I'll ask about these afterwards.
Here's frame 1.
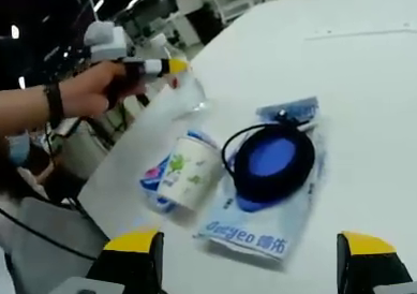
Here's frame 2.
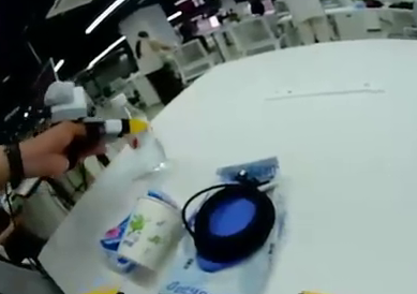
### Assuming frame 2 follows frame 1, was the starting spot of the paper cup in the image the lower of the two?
no

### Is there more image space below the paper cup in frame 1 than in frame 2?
yes

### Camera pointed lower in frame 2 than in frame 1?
no

